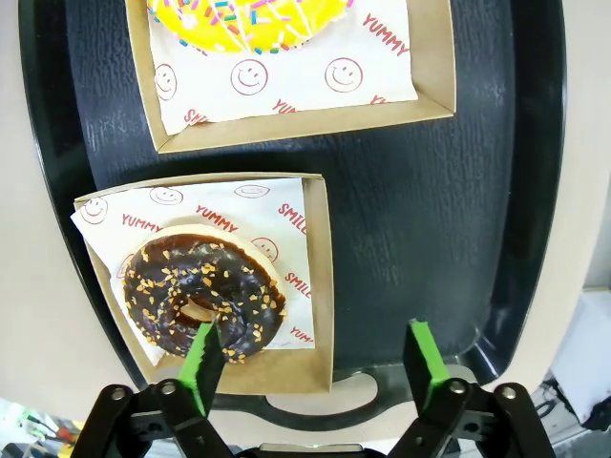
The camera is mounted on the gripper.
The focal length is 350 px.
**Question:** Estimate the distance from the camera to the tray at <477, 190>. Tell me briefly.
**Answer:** 18.5 cm or so.

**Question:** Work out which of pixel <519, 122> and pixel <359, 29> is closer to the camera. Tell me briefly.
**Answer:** Looks like pixel <359, 29>.

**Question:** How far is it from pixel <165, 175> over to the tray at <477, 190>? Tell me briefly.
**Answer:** Approximately 17.9 cm.

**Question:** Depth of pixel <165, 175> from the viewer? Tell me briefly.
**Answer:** 18.2 cm, roughly.

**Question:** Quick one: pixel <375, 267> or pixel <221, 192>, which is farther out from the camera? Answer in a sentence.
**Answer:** The more distant is pixel <375, 267>.

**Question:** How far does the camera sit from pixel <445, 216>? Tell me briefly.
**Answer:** Depth: 19.2 cm.

